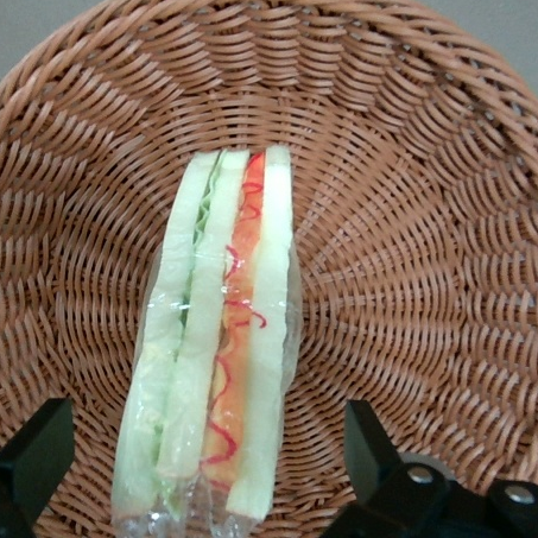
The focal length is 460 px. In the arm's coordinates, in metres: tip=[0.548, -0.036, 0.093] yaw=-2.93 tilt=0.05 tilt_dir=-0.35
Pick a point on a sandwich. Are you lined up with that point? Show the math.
Sandwich: pixel (221, 361)
Where the gripper would land: (212, 406)
Error right in the image ≈ 0.006 m
Error up in the image ≈ 0.021 m
Image right, in the arm's axes = (cos(yaw), sin(yaw)) = (cos(-2.93), sin(-2.93)) = (-0.978, -0.210)
Image up, in the arm's axes = (-sin(yaw), cos(yaw)) = (0.210, -0.978)
Move = error right · image right + error up · image up = 0.006 · (-0.978, -0.210) + 0.021 · (0.210, -0.978) = (-0.001, -0.022) m
New position = tip + move = (0.548, -0.036) + (-0.001, -0.022) = (0.547, -0.058) m
Distance to move = √((-0.001)² + (-0.022)²) = 0.022 m
Lined up (within 0.02 m)? 0.022 ≥ 0.02, so no
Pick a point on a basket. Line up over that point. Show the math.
Basket: pixel (434, 206)
Where the gripper would land: (212, 406)
Error right in the image ≈ 0.105 m
Error up in the image ≈ 0.068 m
Image right, in the arm's axes = (cos(yaw), sin(yaw)) = (cos(-2.93), sin(-2.93)) = (-0.978, -0.210)
Image up, in the arm's axes = (-sin(yaw), cos(yaw)) = (0.210, -0.978)
Move = error right · image right + error up · image up = 0.105 · (-0.978, -0.210) + 0.068 · (0.210, -0.978) = (-0.088, -0.089) m
New position = tip + move = (0.548, -0.036) + (-0.088, -0.089) = (0.460, -0.125) m
Distance to move = √((-0.088)² + (-0.089)²) = 0.125 m
Lined up before the move (within 0.02 m)? 0.125 ≥ 0.02, so no
